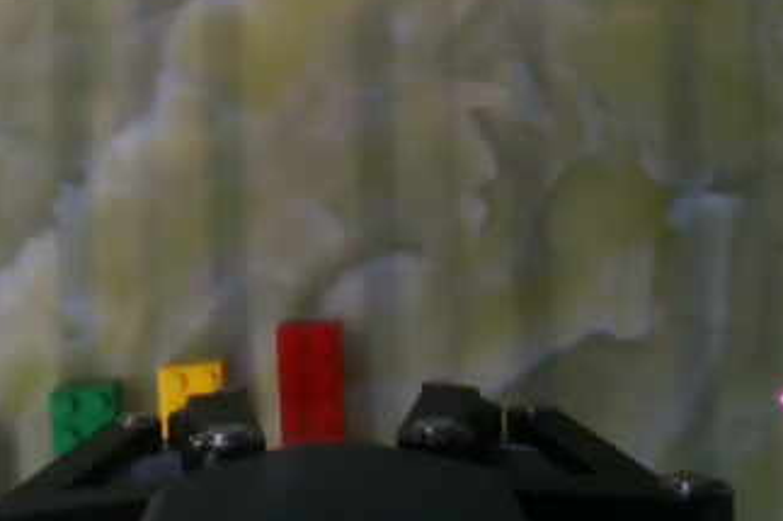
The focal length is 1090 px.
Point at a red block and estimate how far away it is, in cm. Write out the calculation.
Pixel: (309, 345)
Endpoints: (278, 384), (341, 381)
Apparent size = sqrt((341 - 278)**2 + (384 - 381)**2) = 63 px
Physical size ~ 1.6 cm
Depth = focal length * physical size / apparent size = 1090 * 1.6 / 63 = 27.7 cm
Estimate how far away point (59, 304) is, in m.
0.286
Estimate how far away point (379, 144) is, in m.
0.287
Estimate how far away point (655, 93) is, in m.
0.286
